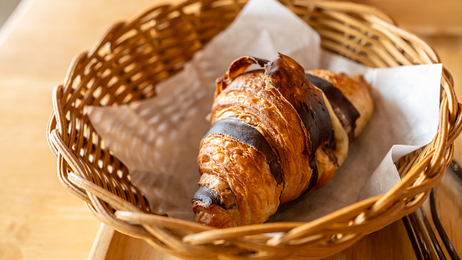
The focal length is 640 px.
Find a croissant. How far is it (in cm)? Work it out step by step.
Pixel: (274, 137)
Endpoints: (194, 212), (359, 75)
Size in the image = sqrt((359 - 194)^2 + (212 - 75)^2) = 214 px
Physical size: about 12.5 cm
Distance from the camera = focal length * physical size / size in the image = 640 * 12.5 / 214 = 37.4 cm
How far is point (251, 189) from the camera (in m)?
0.357
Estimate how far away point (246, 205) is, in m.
0.357
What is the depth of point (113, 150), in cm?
41.6
